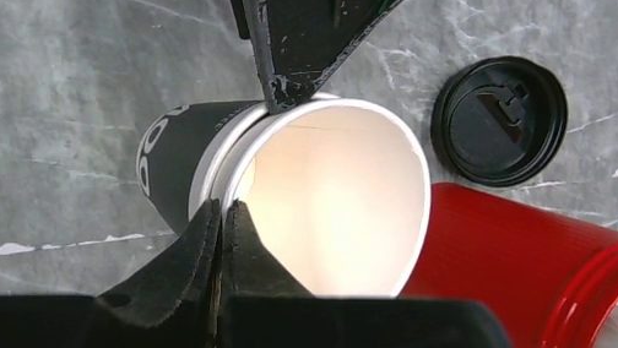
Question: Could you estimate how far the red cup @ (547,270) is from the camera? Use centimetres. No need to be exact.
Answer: 24

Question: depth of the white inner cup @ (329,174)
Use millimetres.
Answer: 199

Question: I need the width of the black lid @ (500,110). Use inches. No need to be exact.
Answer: 4

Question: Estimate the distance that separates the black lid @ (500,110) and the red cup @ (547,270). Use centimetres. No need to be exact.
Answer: 14

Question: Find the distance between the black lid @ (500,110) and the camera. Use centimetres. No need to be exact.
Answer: 34

